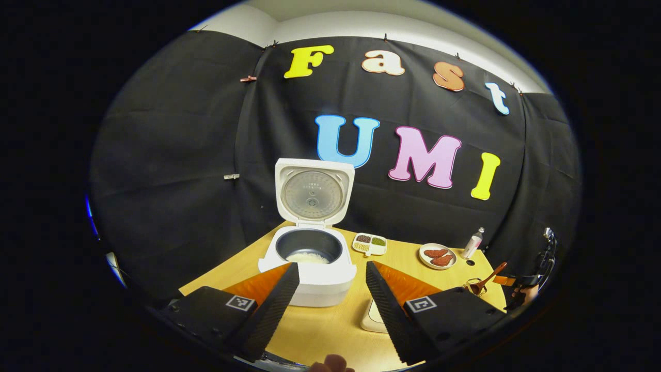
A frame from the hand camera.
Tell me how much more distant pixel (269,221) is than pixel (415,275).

Measured from the camera, pixel (269,221) sits behind pixel (415,275) by 53.1 cm.

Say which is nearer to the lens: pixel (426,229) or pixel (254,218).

The nearer to the camera, of pixel (426,229) and pixel (254,218), is pixel (426,229).

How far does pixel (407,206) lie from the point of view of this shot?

From the viewpoint of this photo, pixel (407,206) is 79.0 cm away.

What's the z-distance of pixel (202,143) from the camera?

The camera sees pixel (202,143) at a depth of 66.6 cm.

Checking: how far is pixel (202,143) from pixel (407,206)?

In the real scene, pixel (202,143) and pixel (407,206) are separated by 116.6 cm, point to point.

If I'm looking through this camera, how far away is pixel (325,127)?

Relative to the camera, pixel (325,127) sits at a depth of 79.5 cm.

